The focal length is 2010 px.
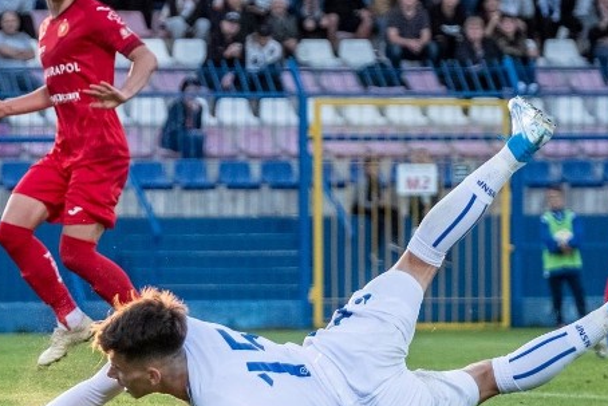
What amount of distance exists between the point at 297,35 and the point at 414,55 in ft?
4.60

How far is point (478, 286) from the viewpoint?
21353mm

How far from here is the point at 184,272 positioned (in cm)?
2102

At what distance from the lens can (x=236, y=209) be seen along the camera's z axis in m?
21.1

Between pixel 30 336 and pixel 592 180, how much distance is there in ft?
21.7

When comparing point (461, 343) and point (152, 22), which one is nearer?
point (461, 343)

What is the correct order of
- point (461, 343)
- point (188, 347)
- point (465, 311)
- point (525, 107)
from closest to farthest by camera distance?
1. point (188, 347)
2. point (525, 107)
3. point (461, 343)
4. point (465, 311)

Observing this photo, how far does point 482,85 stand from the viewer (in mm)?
22551

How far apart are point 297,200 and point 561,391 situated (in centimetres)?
920

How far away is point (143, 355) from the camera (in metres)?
7.44

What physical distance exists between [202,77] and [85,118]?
9716mm

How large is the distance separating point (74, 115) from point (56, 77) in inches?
9.9

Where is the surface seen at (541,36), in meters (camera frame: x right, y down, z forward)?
(2.98, -2.09, 25.40)

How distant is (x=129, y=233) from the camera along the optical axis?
2081cm

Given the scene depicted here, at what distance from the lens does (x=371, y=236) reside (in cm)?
2077

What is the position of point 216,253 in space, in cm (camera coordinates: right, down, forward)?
(-92, 54, 2115)

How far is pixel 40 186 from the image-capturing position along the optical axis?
11.9m

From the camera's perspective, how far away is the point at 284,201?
69.4 feet

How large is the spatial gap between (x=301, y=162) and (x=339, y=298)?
1.46m

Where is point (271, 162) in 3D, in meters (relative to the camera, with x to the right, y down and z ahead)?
(-0.34, -0.42, 21.10)

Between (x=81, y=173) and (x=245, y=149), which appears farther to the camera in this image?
(x=245, y=149)

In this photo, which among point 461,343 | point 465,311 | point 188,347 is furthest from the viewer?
point 465,311

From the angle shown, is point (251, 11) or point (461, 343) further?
point (251, 11)
